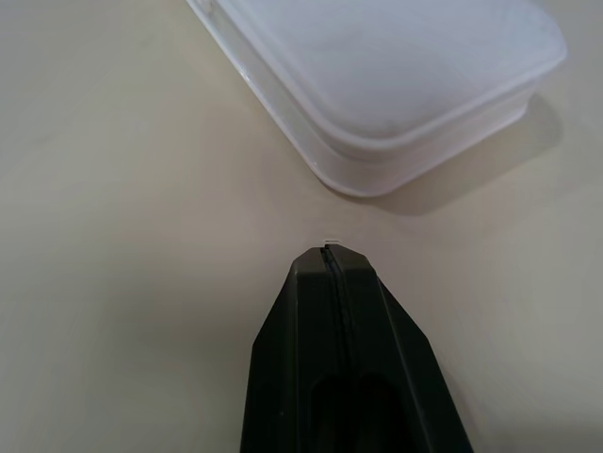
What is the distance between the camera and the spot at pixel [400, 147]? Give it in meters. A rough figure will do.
0.08
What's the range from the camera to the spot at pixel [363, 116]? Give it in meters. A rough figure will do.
0.08
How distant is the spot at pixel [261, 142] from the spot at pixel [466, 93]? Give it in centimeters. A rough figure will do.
6
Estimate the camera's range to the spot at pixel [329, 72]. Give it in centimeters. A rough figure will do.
9
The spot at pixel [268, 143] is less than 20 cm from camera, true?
yes
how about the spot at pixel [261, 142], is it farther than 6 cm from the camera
yes
